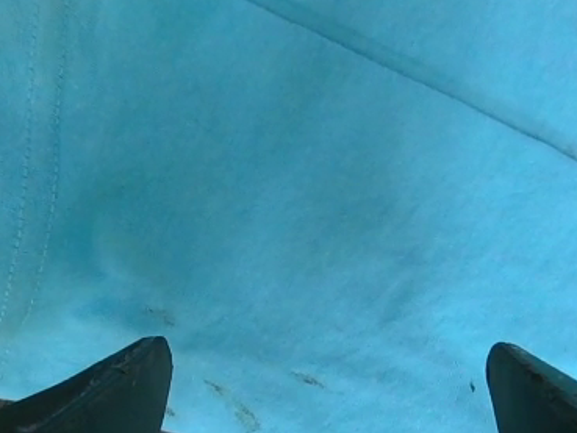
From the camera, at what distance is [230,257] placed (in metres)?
0.174

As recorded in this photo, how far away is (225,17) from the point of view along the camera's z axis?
0.523 feet

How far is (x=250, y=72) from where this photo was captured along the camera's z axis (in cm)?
16.4

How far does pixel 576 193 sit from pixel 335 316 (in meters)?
0.085

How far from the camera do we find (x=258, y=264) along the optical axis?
0.177 m

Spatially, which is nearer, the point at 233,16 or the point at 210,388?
the point at 233,16

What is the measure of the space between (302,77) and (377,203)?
42 millimetres

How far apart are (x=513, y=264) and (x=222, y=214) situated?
93 mm

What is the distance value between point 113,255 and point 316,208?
57 mm

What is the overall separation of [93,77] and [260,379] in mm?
95

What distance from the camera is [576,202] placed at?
0.616ft

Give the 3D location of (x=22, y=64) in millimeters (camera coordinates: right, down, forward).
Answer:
(-60, -34, 147)

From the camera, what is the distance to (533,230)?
0.188 meters

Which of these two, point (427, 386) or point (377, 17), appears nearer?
point (377, 17)

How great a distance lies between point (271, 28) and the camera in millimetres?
162

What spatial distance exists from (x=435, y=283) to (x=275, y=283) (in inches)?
1.97

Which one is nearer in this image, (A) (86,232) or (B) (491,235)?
(A) (86,232)

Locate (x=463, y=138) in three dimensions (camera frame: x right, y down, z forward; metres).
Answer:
(0.051, -0.023, 0.177)

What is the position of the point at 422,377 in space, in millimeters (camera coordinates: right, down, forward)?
(44, 53, 194)

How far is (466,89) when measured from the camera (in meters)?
0.174

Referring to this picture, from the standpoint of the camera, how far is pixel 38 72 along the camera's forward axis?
149 mm
